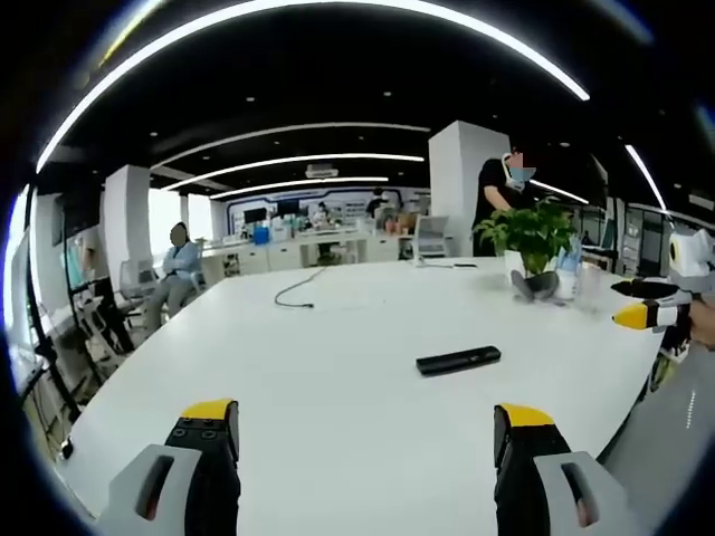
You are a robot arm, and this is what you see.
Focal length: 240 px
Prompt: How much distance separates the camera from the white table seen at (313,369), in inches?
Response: 14.6 in

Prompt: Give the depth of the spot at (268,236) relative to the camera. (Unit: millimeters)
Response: 3127 mm

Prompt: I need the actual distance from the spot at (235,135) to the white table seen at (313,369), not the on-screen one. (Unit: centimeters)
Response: 371.7 cm

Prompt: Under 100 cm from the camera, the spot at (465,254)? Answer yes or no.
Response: no

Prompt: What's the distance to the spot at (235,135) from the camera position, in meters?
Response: 2.492 m

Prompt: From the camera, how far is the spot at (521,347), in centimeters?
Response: 38.0 cm

